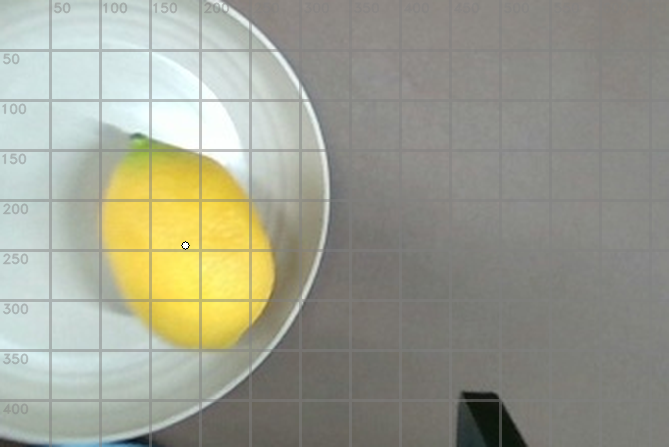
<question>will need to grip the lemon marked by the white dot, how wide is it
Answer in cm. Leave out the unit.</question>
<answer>7.2</answer>
